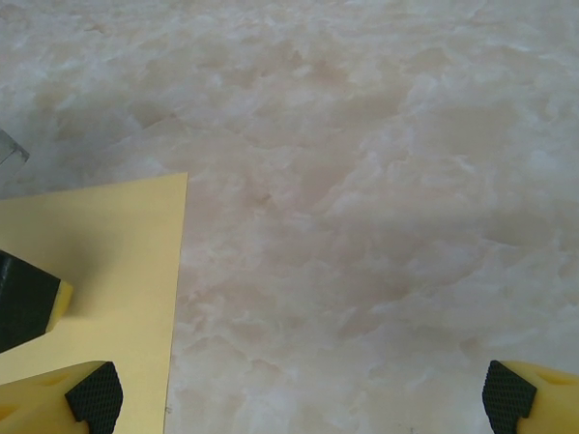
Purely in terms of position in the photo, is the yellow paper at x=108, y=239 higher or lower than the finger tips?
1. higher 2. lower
1. higher
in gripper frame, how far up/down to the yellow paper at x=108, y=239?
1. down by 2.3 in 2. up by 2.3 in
1. down by 2.3 in
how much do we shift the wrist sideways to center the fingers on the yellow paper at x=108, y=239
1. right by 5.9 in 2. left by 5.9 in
2. left by 5.9 in
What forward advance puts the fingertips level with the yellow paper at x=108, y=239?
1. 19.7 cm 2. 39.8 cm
1. 19.7 cm
